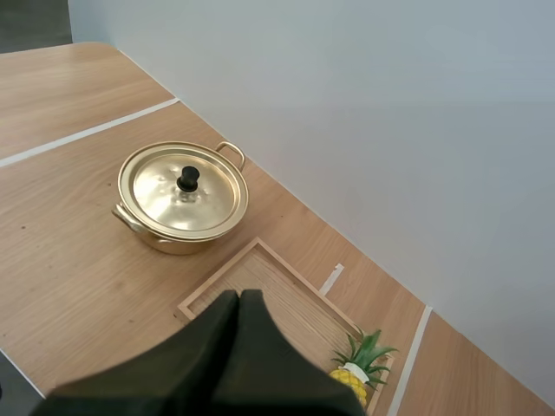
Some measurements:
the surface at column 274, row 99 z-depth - 54.9 cm
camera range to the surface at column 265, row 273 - 49.1 cm
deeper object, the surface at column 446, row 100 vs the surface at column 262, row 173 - The surface at column 262, row 173
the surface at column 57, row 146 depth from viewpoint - 50.0 cm
